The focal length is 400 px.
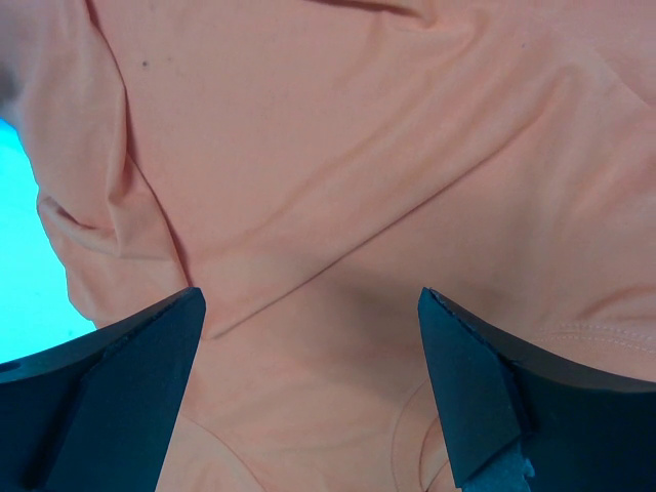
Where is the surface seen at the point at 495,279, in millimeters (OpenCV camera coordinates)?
(97, 16, 233)

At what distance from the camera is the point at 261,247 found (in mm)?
274

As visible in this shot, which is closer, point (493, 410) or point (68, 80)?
point (493, 410)

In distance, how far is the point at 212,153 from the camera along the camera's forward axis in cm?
27.4

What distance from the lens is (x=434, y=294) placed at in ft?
0.452

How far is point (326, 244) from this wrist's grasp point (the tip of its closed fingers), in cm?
11.2

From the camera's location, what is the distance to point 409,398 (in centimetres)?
26.4

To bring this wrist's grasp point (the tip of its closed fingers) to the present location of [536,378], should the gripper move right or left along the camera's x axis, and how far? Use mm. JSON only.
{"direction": "right", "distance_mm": 43}

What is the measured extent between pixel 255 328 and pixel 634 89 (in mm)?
262

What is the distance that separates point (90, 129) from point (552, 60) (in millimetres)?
306

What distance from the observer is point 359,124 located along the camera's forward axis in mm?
240

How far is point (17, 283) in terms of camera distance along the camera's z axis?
1.203 ft

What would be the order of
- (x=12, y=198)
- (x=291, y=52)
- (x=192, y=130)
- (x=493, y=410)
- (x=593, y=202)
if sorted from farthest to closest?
(x=12, y=198)
(x=192, y=130)
(x=291, y=52)
(x=593, y=202)
(x=493, y=410)

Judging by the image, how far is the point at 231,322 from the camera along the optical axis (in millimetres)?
292

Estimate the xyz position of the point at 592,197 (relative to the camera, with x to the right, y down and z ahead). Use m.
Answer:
(0.139, -0.029, 0.209)

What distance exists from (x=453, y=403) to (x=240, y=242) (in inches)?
7.89

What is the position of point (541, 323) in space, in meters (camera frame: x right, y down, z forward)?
(0.123, 0.041, 0.229)

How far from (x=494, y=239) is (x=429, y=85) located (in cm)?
9.4

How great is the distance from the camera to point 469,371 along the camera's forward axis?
0.099m

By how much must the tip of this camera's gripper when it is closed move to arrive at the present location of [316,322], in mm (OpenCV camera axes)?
(-2, 31, 125)

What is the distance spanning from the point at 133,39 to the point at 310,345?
24.6 cm

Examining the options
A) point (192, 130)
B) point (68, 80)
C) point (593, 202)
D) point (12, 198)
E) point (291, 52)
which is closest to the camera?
point (593, 202)

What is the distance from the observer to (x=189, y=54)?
0.266m

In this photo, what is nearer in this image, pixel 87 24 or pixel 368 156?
pixel 368 156

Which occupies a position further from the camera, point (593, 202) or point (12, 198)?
point (12, 198)

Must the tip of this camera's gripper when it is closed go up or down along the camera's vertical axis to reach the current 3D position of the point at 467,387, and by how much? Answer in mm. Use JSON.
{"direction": "down", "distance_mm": 18}
